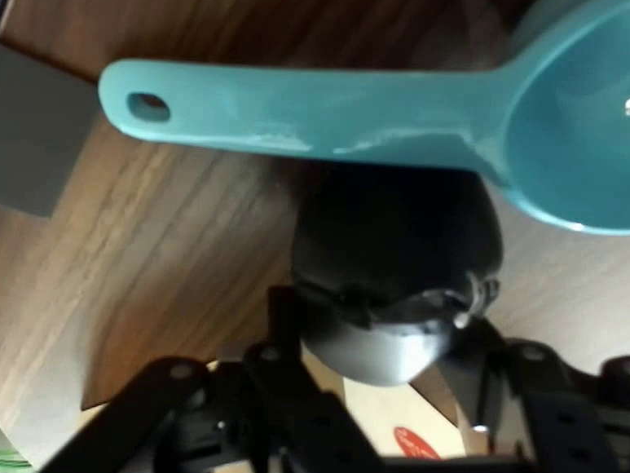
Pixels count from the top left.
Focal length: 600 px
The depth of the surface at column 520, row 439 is ten centimetres.
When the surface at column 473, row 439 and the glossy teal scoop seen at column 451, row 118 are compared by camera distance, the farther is the surface at column 473, row 439.
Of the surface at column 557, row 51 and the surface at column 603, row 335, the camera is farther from the surface at column 603, row 335.
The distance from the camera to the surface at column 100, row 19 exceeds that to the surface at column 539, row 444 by three centimetres.
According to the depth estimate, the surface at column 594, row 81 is thirteen centimetres from the camera.
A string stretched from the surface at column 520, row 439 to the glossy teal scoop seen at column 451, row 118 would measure six centimetres.
